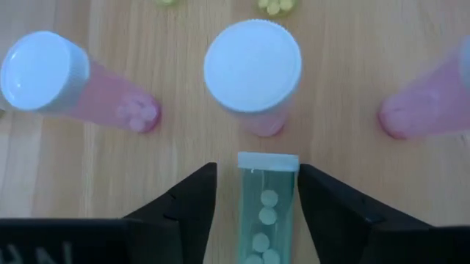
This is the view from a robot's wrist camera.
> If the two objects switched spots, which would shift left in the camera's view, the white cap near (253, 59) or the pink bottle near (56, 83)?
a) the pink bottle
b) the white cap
b
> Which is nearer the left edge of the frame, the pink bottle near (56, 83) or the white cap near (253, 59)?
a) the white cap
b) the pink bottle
b
